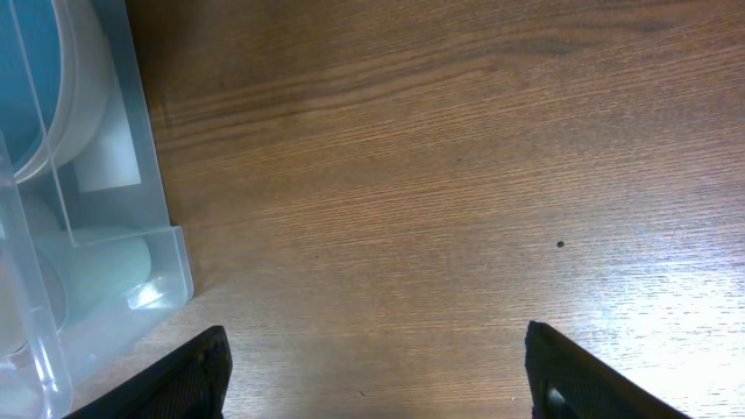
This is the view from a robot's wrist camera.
Is the container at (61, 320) at a distance of less than 10 cm from the tips of the gripper fingers?
=> no
